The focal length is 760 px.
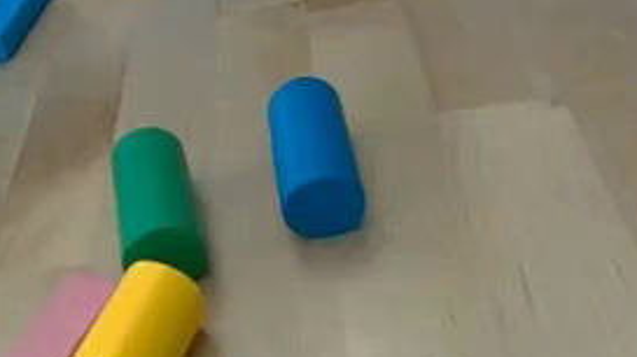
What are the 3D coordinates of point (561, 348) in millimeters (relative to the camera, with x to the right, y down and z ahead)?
(71, 51, 234)

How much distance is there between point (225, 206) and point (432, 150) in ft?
0.273

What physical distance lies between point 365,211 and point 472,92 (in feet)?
0.289

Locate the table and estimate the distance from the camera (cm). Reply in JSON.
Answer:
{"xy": [600, 199], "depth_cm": 27.8}

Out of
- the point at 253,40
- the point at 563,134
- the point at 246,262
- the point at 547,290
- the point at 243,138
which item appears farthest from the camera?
the point at 253,40

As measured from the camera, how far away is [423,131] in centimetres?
31.8

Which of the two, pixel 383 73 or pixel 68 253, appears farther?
pixel 383 73

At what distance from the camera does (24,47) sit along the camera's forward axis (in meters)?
0.425

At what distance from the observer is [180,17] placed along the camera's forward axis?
42.0cm

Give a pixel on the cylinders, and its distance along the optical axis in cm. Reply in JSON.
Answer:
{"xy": [157, 199], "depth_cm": 26.4}

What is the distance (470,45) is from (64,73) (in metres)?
0.203

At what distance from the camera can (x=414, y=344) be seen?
0.241 meters

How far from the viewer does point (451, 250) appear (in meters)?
0.268

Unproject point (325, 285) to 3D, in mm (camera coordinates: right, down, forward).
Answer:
(2, 37, 263)

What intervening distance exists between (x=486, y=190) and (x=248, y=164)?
0.094 m

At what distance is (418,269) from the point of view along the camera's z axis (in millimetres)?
263

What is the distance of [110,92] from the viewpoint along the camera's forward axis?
376 mm

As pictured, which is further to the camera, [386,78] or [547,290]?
[386,78]

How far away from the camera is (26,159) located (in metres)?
0.343
